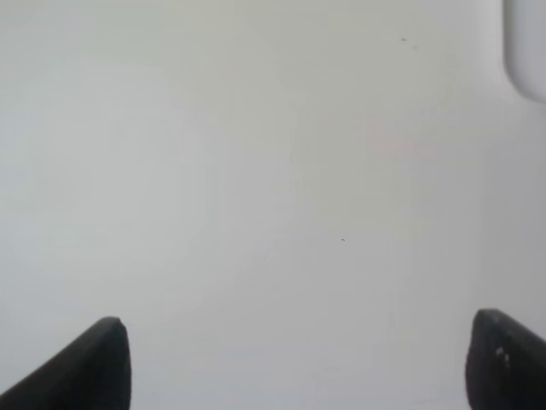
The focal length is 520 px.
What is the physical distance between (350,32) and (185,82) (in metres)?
0.112

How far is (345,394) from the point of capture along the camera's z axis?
0.349 meters

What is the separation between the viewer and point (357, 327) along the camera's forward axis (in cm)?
34.5

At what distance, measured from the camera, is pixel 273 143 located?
343 millimetres

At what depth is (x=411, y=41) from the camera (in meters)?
0.329

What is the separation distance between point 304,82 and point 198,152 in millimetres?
85

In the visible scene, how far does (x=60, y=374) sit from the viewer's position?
0.085 meters

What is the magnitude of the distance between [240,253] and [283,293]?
0.131ft

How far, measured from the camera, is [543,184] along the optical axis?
0.326 m

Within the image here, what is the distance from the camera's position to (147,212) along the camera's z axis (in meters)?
0.356

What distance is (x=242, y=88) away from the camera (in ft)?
1.124

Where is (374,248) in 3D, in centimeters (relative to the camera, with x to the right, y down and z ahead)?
(6.7, 3.0, 34.0)

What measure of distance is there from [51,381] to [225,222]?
268 millimetres

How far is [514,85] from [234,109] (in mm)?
177

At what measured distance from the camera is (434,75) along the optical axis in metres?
0.329

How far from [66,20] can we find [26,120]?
0.242ft

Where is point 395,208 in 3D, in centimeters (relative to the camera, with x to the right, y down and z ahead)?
(8.0, 0.4, 33.7)

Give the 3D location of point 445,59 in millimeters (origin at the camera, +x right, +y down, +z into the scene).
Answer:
(108, -90, 327)
